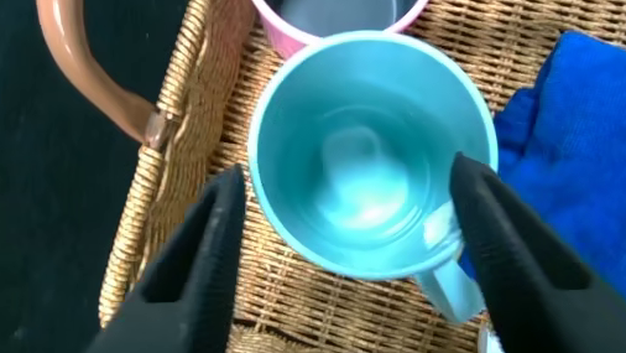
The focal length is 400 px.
- Tell me the distance between the camera and point (105, 266). A rough figure will do.
- 23 centimeters
- Tell me the distance between the camera and point (559, 318). A rough figure will do.
- 7 centimeters
- Tell me the distance between the camera and point (227, 53). A rough figure will do.
- 21 centimeters
- Tell me the distance between the camera and point (606, 214). A rough figure will do.
- 16 centimeters
- Tell me the distance between the camera and point (93, 128). A rough figure will do.
- 24 centimeters
